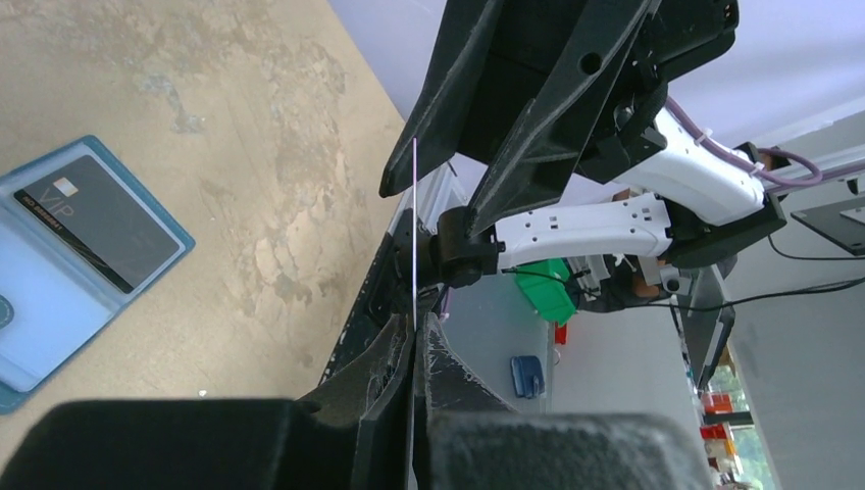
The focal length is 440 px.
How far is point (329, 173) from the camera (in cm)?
53.2
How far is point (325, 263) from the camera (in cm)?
48.4
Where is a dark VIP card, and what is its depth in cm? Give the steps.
Position in the image: (77, 199)
Opposite edges: (71, 247), (126, 191)
Apparent span = √((126 − 71)² + (247 − 191)²) = 78 px
True span ≈ 5.3 cm
Distance = focal length × true span / apparent span = 440 × 5.3 / 78 = 29.9 cm
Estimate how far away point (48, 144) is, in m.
0.29
